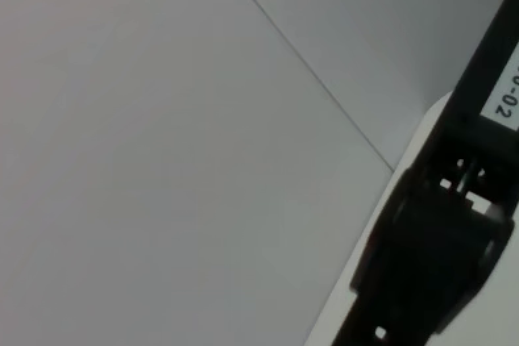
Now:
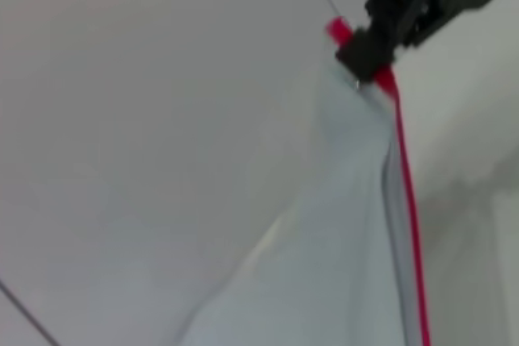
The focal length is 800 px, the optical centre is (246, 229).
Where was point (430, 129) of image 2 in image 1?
hidden
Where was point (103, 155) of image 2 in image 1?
[125, 298]
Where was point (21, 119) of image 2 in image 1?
[37, 273]
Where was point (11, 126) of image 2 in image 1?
[26, 283]
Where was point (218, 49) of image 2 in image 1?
[229, 167]
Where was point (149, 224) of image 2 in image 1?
out of view
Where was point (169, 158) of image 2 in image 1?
[193, 289]
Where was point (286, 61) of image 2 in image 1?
[299, 168]
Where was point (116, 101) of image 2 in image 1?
[133, 238]
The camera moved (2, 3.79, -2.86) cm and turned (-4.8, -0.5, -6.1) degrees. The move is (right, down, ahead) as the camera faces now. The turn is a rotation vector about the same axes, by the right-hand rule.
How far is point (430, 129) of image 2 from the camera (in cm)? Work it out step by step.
In image 1: hidden, so can't triangulate
Estimated depth ≈ 48.6 cm
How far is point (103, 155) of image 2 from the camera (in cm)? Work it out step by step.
In image 1: (125, 298)
Lens distortion: small
Corrected for the turn = (125, 298) rotated by (4.8, 0.5, 6.1) degrees = (129, 218)
Shift in y = 218 - 155 = 63 px
Pixels from centre = 218 - 229 = -11 px
Depth = (focal length * move down - pixels from centre * move ahead) / shift = (800 * 3.79 - (-11) * (-2.86)) / 63 = (3032 - 31.46) / 63 = 3000.54 / 63 = 47.6 cm
